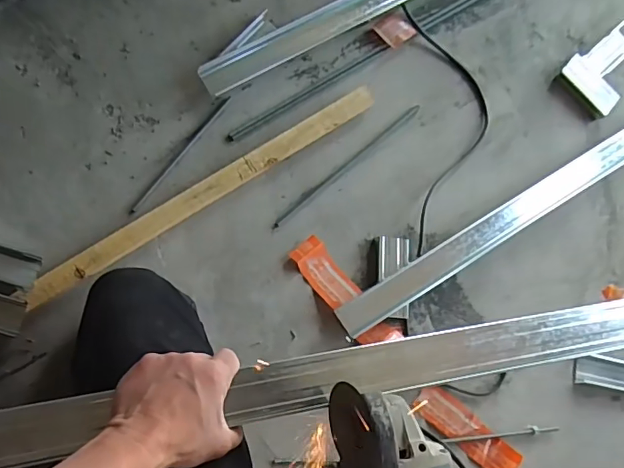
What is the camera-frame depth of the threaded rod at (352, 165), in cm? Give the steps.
Edge pixels: (272, 227), (419, 106)
Physical size across the line of sight ≈ 29.6 cm
Size in the image = √((419 - 272)² + (227 - 106)²) = 190 px
Focal length ≈ 500 px
Depth = focal length × physical size / size in the image = 500 × 29.6 / 190 = 77.9 cm
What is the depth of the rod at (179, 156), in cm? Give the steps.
Edge pixels: (229, 97), (129, 214)
Physical size across the line of sight ≈ 22.3 cm
Size in the image = √((229 - 129)² + (214 - 97)²) = 154 px
Depth = focal length × physical size / size in the image = 500 × 22.3 / 154 = 72.4 cm
